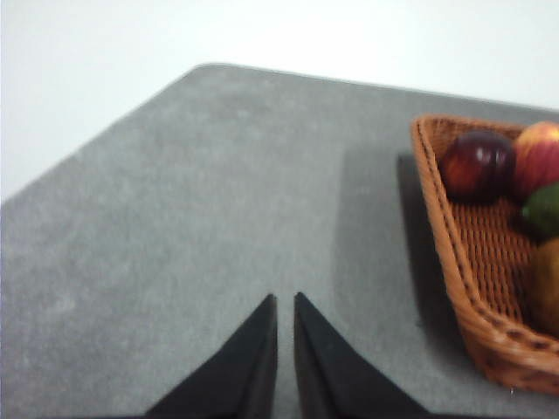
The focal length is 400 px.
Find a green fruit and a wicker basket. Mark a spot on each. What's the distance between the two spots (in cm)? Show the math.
Green fruit: pixel (540, 211), depth ≈ 31.4 cm
Wicker basket: pixel (484, 255), depth ≈ 31.3 cm
Offset in the image plane ≈ 5.6 cm
Depth offset = 31.4 - 31.3 = 0.1 cm
Straight-line distance = √(offset in the image plane² + depth offset²) = √(5.6² + 0.1²) = 5.6 cm
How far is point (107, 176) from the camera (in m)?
0.379
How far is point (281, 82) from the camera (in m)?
0.669
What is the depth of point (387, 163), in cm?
45.0
